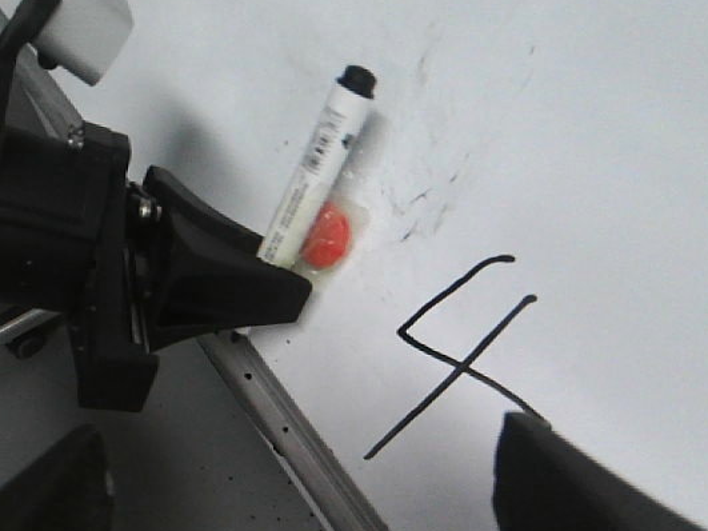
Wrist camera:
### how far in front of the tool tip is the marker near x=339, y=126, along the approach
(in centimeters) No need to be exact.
Roughly 16 cm

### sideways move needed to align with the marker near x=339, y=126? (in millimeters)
Right: 16 mm

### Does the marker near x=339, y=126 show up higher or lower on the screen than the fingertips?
Higher

